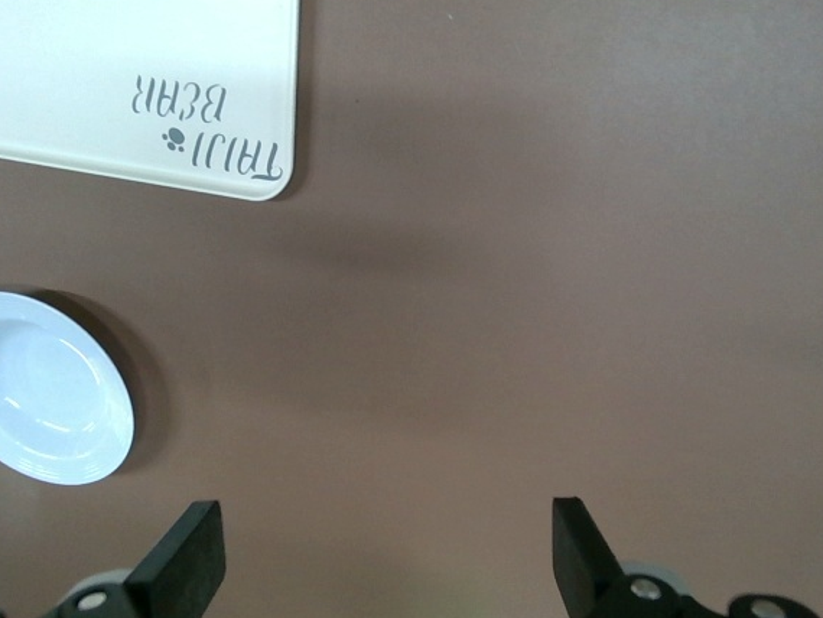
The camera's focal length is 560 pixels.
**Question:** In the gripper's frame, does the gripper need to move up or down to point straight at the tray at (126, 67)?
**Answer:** up

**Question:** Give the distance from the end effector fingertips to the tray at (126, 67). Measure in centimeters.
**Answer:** ~44.7 centimeters

